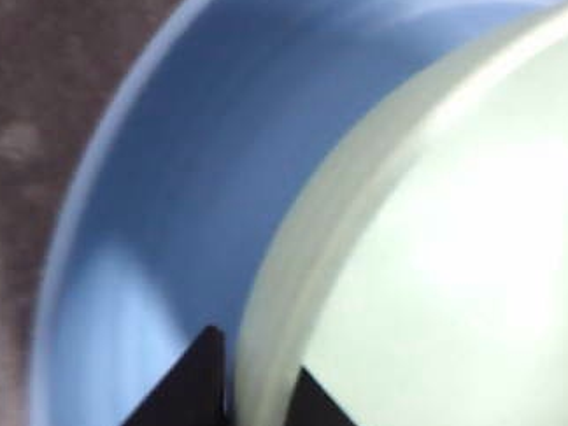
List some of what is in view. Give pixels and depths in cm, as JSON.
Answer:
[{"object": "plate", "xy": [244, 125], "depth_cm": 15.6}, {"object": "bowl", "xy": [542, 298], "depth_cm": 15.9}]

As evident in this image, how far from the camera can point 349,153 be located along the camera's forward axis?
4.14 inches

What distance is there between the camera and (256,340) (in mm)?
100

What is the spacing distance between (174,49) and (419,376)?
76mm

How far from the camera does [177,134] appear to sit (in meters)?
0.15

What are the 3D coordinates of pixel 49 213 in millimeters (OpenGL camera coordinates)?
(-46, 0, -155)

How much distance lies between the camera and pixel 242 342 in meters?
0.11

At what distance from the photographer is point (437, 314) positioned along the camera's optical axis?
0.503 feet

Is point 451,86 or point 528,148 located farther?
point 528,148

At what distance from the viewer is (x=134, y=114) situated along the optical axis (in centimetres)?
13.8

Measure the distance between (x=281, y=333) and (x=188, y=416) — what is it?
0.01 meters

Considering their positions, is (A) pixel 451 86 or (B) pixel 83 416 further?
(B) pixel 83 416

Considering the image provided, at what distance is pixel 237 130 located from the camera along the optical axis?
15.6cm

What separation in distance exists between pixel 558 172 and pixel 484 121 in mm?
21

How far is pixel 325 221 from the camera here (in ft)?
0.31

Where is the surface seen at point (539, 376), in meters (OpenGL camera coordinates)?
(0.049, -0.031, -0.161)

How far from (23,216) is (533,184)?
0.10m
